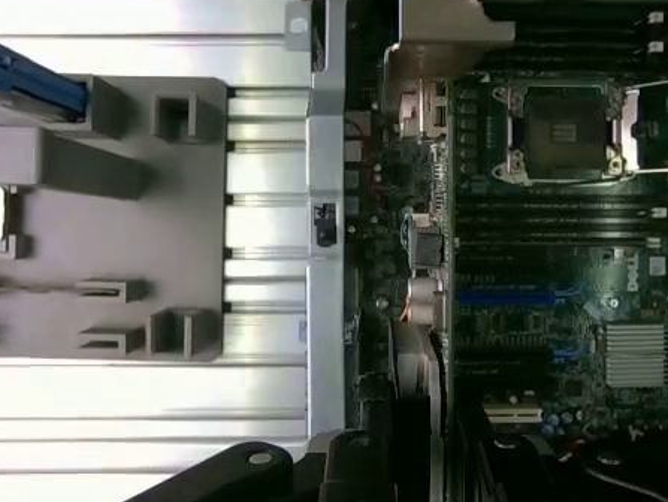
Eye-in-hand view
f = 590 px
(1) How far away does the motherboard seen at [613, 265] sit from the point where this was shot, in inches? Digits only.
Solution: 15.8
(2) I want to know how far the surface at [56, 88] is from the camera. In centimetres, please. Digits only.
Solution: 37.0
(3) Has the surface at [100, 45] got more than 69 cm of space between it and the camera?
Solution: no
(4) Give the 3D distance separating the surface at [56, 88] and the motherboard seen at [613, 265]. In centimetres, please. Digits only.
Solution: 38.5
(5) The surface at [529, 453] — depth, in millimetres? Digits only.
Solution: 105
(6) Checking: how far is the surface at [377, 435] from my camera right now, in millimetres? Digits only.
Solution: 118
